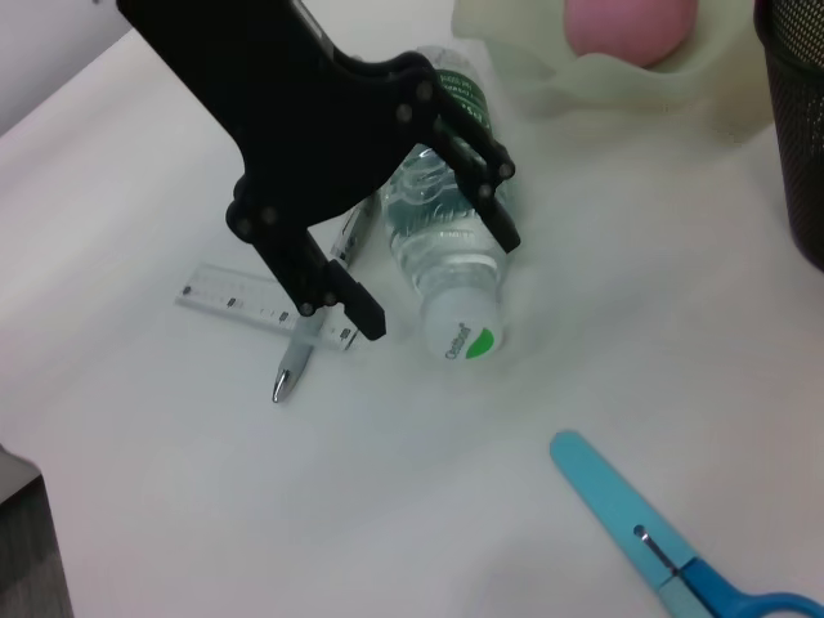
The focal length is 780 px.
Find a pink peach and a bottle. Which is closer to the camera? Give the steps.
Pink peach: pixel (631, 28), depth ≈ 37.3 cm
Bottle: pixel (444, 277), depth ≈ 32.9 cm
Depths: 32.9 < 37.3
Answer: bottle
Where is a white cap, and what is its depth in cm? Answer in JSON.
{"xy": [466, 337], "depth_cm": 31.7}
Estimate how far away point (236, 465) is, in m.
0.377
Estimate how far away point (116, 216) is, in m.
0.564
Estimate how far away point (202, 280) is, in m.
0.474
